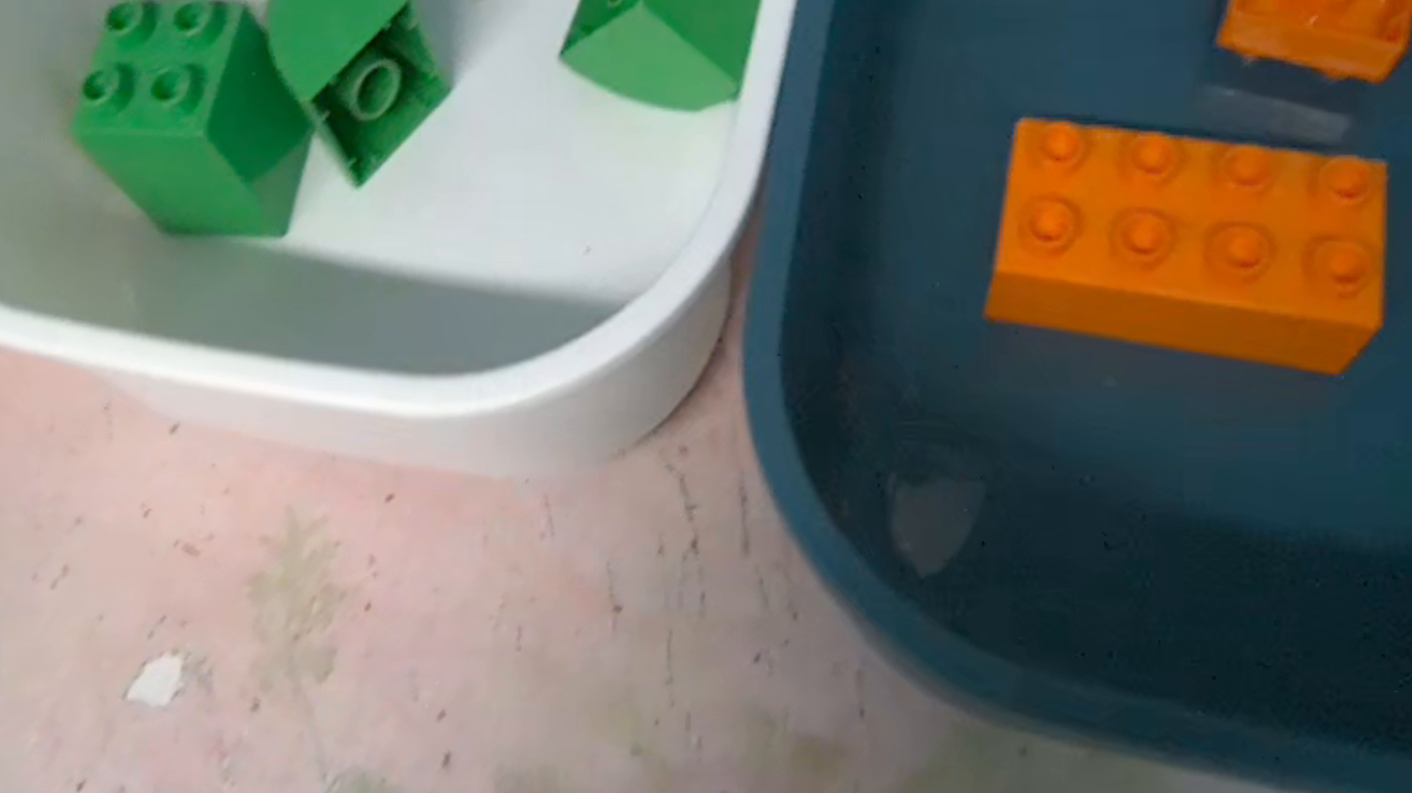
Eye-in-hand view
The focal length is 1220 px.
Question: Held up as a printed transparency and seen from its printed side, which side of the orange brick at pixel [1168, 240] would the green lego at pixel [196, 135] be on, left or right?
Answer: left

Question: Say someone nudges the green lego at pixel [196, 135] straight away from the middle of the picture. Would it slide left or right?
Answer: left

